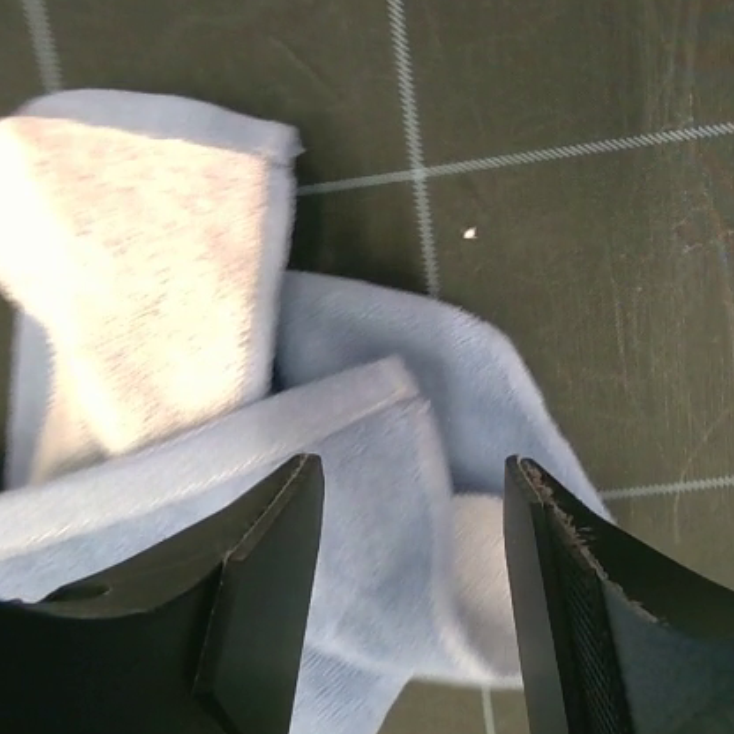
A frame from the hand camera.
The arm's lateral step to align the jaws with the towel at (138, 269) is 7.1cm left.
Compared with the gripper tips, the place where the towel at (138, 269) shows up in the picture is higher.
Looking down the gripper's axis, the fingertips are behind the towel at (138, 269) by 5.6cm.
